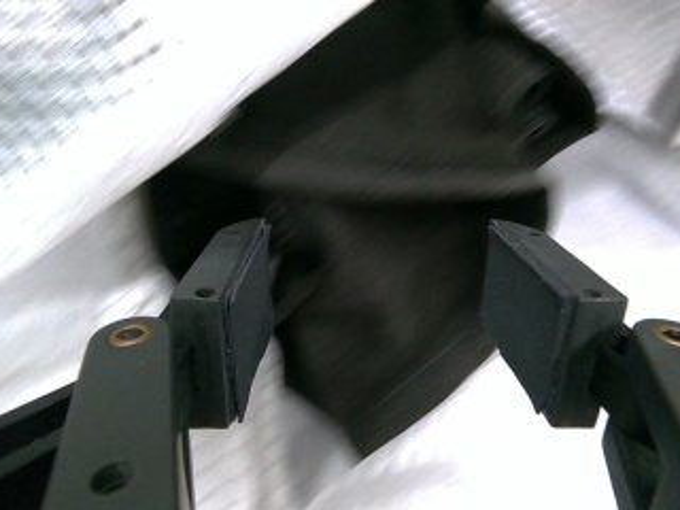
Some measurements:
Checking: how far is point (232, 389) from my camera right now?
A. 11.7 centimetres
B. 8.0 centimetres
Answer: B. 8.0 centimetres
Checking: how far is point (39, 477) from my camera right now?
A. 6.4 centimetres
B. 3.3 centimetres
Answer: A. 6.4 centimetres
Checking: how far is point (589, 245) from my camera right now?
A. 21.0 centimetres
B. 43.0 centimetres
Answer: A. 21.0 centimetres
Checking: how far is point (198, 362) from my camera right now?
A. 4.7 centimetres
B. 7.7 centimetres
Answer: B. 7.7 centimetres
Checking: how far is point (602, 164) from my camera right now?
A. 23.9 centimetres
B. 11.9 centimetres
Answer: A. 23.9 centimetres
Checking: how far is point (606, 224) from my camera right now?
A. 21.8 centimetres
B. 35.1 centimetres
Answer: A. 21.8 centimetres
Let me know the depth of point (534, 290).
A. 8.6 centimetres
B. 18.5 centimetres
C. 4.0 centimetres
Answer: A. 8.6 centimetres
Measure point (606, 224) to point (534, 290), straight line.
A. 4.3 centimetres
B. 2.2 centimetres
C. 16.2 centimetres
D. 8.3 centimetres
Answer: C. 16.2 centimetres
